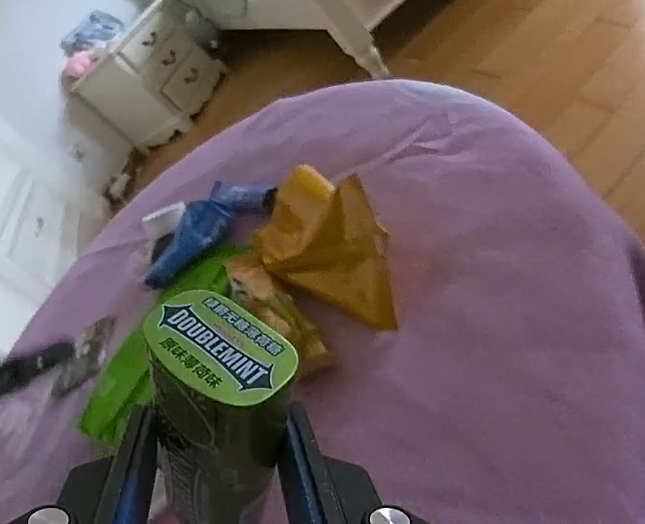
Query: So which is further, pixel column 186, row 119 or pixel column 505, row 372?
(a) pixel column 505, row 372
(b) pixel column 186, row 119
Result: (b)
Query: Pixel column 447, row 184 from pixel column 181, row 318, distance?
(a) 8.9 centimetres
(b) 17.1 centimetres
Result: (b)
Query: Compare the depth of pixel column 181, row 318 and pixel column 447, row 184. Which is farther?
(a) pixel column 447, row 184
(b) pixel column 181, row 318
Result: (a)
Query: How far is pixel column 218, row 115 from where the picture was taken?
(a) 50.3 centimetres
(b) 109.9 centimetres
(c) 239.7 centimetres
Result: (c)
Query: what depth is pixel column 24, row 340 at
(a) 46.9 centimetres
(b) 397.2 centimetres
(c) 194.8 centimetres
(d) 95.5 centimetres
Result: (a)
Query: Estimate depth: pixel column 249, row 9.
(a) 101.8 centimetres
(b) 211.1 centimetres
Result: (b)
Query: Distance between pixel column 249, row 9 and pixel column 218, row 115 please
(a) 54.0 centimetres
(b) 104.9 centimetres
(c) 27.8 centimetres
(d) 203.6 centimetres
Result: (a)
